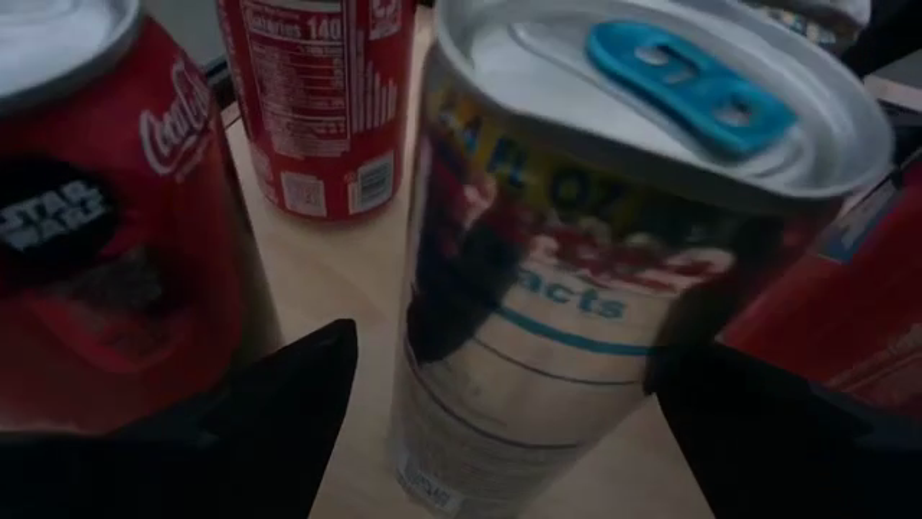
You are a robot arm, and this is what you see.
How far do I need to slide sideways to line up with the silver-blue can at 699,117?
0.018 m to the right
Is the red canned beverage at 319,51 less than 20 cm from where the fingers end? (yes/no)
Yes
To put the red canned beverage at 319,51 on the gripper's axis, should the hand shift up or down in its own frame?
Up
